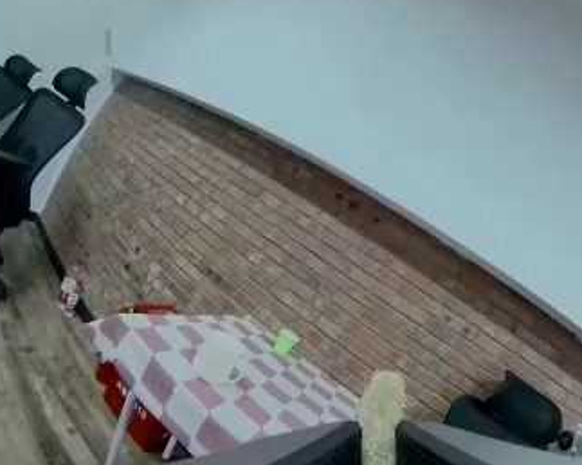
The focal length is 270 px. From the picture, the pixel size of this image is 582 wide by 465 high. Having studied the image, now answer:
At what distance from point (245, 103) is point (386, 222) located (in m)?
0.869

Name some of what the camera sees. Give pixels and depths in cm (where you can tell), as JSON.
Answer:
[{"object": "cup", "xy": [220, 359], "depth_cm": 55.5}, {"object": "sponge", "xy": [382, 437]}]

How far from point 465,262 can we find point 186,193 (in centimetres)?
137.2

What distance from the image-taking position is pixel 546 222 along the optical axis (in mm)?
690

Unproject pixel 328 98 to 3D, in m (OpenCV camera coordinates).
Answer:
(0.138, -0.582, 1.164)

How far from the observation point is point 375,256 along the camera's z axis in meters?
1.032

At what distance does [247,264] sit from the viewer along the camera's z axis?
1.224m

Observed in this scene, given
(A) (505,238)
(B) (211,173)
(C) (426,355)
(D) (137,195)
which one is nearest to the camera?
(A) (505,238)

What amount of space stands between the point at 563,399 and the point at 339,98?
5.177 ft

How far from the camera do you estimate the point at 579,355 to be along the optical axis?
602mm

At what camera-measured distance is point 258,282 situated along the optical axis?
1179mm

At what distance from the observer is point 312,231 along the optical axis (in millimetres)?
1159

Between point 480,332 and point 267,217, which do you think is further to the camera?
point 267,217

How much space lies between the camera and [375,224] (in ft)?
3.515

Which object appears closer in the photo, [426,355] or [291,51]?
[426,355]

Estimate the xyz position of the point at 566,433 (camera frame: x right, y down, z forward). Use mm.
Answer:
(217, 160, 107)

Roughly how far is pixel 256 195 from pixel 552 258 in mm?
1243

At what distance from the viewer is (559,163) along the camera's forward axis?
2.333 feet
